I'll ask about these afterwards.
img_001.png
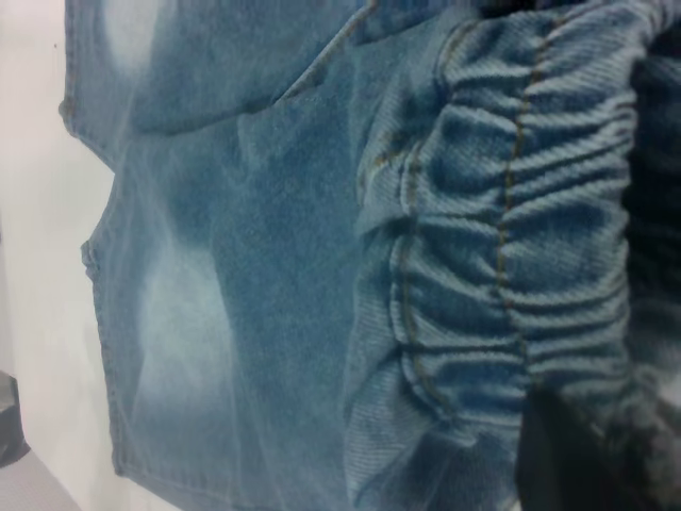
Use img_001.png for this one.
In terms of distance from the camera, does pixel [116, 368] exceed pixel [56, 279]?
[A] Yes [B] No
B

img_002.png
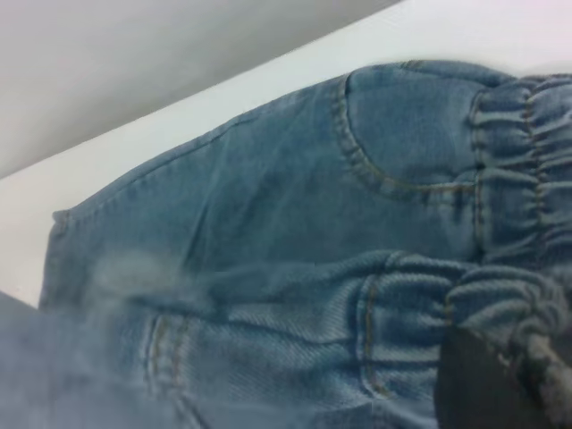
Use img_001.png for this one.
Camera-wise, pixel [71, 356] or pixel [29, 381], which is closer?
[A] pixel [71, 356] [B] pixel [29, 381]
A

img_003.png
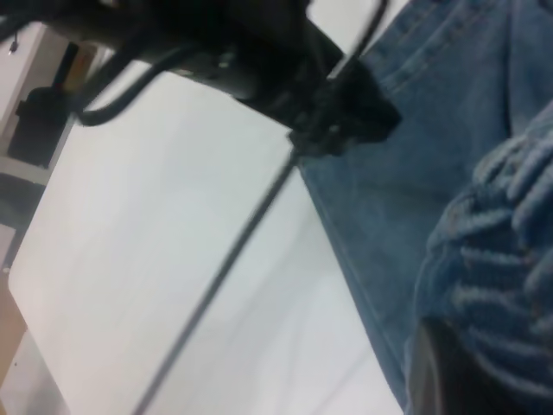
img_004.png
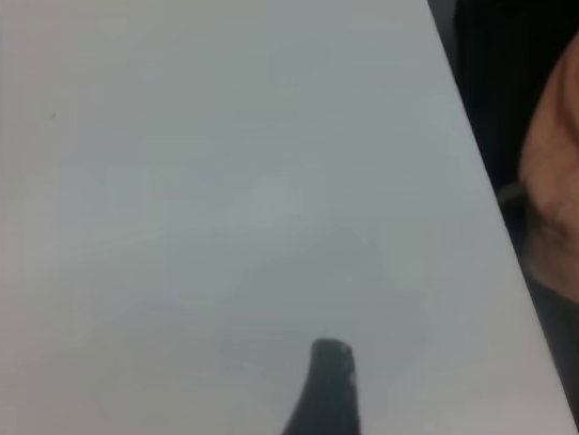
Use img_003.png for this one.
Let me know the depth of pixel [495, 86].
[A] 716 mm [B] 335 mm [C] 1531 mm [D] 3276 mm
B

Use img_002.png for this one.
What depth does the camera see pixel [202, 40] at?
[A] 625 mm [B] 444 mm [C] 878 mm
B

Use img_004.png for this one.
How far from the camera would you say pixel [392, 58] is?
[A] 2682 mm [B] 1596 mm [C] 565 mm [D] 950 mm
C

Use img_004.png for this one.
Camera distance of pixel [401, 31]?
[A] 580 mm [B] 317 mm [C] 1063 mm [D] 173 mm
A

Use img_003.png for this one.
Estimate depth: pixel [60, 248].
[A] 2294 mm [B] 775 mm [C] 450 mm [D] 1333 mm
B

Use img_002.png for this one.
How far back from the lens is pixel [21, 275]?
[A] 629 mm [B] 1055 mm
A

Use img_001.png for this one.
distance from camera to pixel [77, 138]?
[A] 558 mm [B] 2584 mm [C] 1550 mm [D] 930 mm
A

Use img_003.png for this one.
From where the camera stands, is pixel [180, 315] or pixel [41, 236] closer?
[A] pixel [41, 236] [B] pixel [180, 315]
B

